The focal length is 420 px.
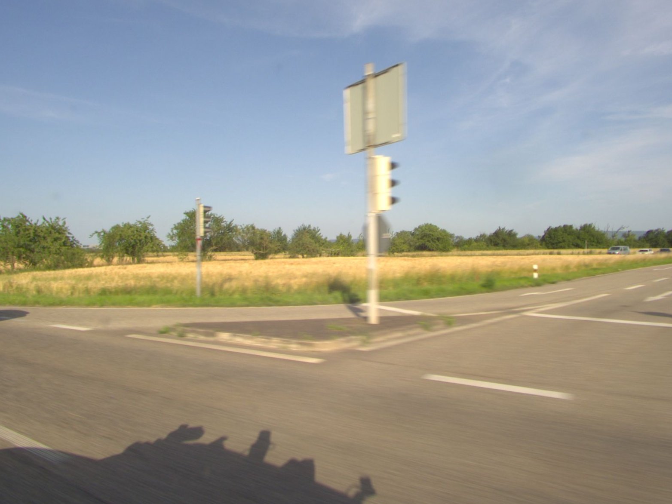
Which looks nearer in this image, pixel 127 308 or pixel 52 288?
pixel 127 308

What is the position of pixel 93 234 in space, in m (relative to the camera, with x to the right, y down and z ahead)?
(-26.58, -1.82, 45.04)

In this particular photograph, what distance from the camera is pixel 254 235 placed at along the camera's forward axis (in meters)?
53.9

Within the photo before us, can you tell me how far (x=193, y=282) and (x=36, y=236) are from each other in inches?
1064

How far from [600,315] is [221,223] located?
48.7 metres

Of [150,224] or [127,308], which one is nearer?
[127,308]

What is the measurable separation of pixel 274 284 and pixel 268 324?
1012 centimetres

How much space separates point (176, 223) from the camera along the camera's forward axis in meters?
53.4

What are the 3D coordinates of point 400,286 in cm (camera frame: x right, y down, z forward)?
(310, 160, 2051)

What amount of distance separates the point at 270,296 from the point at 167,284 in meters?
4.88

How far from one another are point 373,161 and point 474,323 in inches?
175

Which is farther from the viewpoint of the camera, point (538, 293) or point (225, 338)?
point (538, 293)

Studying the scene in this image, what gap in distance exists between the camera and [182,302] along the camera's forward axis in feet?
47.0

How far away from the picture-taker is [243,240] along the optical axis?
56710 mm

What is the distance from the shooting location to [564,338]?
825 centimetres

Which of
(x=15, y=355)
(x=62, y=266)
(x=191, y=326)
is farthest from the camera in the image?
(x=62, y=266)

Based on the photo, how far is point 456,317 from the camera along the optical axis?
1114 cm

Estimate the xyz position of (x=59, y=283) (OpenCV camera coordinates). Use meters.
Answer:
(-12.20, 1.32, 18.07)

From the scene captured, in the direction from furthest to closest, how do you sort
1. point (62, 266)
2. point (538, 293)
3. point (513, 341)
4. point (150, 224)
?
point (150, 224) > point (62, 266) > point (538, 293) > point (513, 341)

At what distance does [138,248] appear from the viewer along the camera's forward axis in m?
41.2

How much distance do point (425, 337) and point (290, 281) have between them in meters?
11.9

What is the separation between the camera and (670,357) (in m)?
6.62

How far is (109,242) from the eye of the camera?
41.2 m
